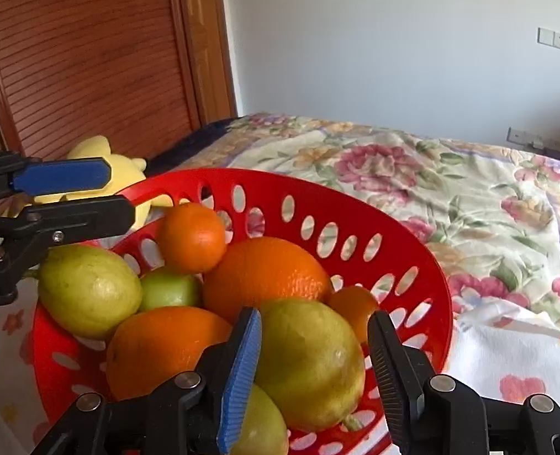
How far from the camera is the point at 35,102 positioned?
0.667m

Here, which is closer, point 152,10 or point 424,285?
point 424,285

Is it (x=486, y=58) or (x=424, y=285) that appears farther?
(x=486, y=58)

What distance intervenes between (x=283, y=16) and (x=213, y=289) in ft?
6.659

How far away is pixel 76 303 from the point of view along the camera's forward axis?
0.509 ft

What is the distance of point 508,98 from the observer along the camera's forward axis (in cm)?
140.9

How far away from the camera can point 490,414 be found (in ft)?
0.200

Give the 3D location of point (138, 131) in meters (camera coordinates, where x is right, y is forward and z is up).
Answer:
(-0.466, 1.011, 0.310)

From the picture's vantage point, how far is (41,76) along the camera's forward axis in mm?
657

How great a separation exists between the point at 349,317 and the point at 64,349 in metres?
0.171

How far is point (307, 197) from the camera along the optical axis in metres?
0.253

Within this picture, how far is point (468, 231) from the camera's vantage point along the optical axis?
704mm

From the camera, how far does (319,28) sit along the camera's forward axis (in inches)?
67.63

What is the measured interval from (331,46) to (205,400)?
2027 millimetres

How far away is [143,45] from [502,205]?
3.858ft

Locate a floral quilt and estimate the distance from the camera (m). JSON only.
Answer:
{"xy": [433, 195], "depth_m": 0.837}

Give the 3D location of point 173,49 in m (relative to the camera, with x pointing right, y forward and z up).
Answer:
(-0.389, 1.039, 0.618)

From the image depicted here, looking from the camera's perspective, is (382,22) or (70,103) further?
(382,22)
